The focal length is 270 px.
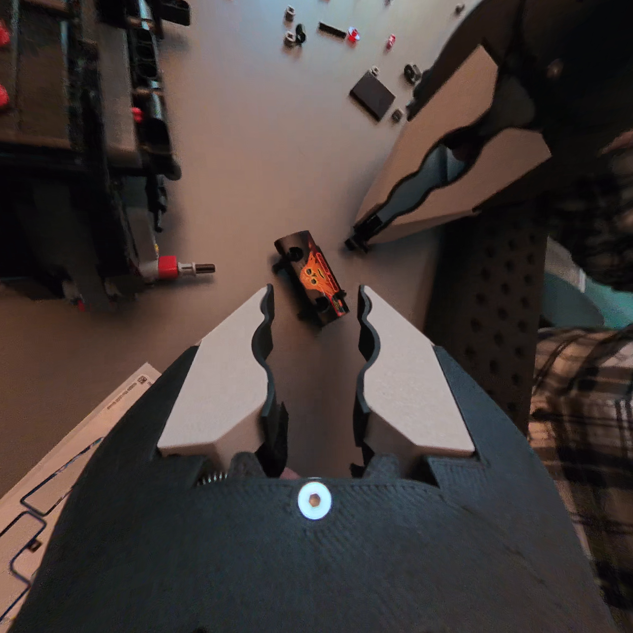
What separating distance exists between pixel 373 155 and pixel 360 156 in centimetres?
1.3

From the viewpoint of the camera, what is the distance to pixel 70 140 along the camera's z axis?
0.184ft

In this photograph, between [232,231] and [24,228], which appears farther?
[232,231]

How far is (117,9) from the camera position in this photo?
3.67 inches

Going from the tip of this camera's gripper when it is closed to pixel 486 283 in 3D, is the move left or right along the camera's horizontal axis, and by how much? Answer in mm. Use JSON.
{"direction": "right", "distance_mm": 128}

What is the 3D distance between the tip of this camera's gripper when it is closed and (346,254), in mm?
47

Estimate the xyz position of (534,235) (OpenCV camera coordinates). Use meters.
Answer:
(0.192, -0.071, 0.234)

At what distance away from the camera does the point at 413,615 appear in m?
0.04

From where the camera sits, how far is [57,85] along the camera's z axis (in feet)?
0.19

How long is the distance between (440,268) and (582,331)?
0.21m

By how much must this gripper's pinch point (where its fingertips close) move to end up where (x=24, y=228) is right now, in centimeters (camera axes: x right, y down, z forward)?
(-8.9, -1.1, -7.1)

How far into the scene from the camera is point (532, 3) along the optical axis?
115mm

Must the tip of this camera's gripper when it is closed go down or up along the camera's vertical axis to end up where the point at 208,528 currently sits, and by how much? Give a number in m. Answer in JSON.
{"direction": "down", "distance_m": 0.052}

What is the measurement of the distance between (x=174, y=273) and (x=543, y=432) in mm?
296

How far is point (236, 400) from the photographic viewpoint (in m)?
0.07

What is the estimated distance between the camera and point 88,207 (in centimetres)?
7.9

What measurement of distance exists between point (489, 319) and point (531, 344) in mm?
48

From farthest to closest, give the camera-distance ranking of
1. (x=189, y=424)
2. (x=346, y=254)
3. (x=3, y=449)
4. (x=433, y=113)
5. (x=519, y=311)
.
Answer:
1. (x=519, y=311)
2. (x=346, y=254)
3. (x=433, y=113)
4. (x=3, y=449)
5. (x=189, y=424)

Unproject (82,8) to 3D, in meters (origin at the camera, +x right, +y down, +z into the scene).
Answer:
(-0.079, -0.104, 0.090)

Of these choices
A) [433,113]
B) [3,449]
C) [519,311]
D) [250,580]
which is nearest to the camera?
[250,580]

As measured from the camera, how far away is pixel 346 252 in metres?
0.18

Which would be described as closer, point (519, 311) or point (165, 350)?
point (165, 350)

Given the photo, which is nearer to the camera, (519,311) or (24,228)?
(24,228)

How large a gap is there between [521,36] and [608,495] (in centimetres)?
28.1

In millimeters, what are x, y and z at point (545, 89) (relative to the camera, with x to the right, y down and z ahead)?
(109, -107, 126)

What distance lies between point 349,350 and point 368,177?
0.437 feet

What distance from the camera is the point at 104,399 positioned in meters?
0.12
